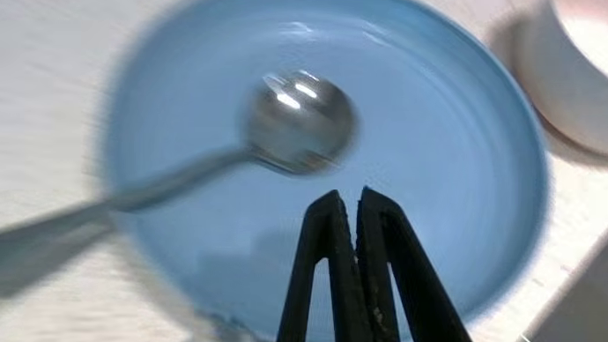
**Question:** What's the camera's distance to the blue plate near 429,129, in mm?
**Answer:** About 280 millimetres from the camera.

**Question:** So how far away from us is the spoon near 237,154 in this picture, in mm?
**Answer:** Close to 262 millimetres.

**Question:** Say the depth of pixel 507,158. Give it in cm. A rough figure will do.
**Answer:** Estimated at 27 centimetres.

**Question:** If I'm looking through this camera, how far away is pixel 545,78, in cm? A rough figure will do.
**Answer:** 29 centimetres from the camera.

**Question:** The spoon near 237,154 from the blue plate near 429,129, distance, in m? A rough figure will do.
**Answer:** About 0.09 metres apart.

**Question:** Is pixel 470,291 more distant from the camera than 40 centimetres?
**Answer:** No.

